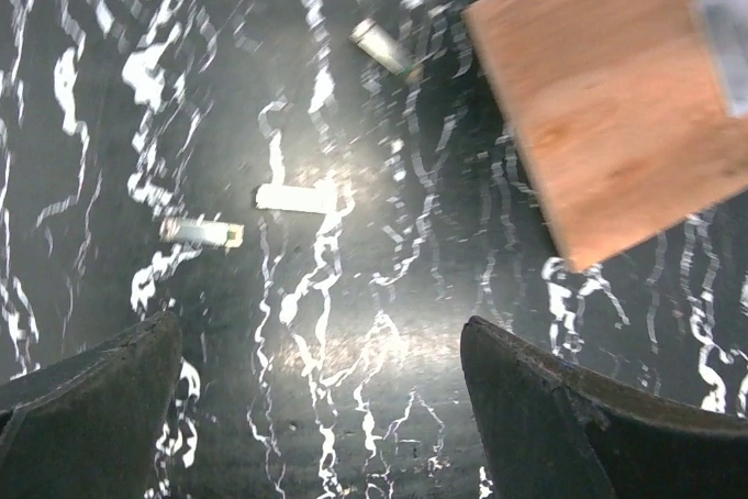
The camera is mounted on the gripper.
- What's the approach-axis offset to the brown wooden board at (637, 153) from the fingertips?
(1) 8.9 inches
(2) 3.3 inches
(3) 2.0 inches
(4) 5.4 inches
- (1) 8.9 inches
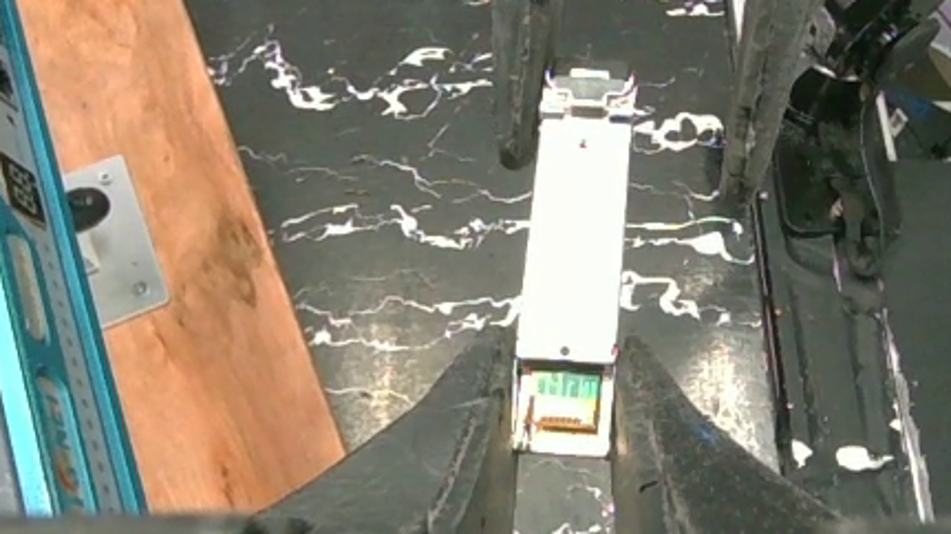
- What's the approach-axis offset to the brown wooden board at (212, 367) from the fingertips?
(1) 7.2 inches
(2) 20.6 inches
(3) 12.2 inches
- (1) 7.2 inches
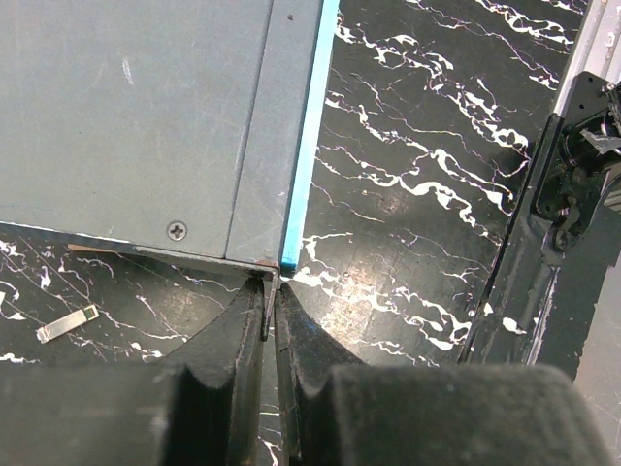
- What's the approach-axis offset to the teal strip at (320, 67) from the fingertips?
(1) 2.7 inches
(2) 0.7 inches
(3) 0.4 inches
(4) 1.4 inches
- (4) 1.4 inches
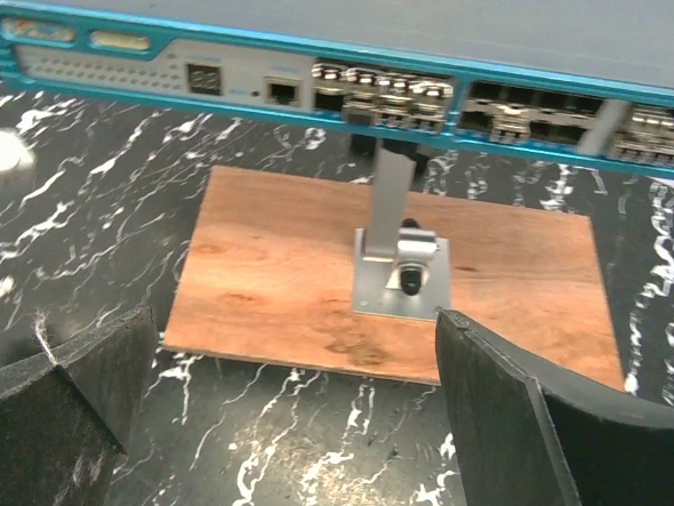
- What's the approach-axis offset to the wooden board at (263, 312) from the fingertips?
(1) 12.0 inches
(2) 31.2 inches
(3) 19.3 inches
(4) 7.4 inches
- (4) 7.4 inches
